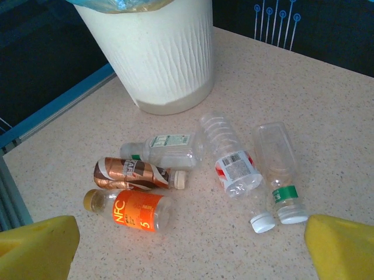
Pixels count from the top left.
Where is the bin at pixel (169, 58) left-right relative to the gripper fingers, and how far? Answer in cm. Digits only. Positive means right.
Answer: -3.6
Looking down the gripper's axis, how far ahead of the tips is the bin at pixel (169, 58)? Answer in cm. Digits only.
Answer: 36.5
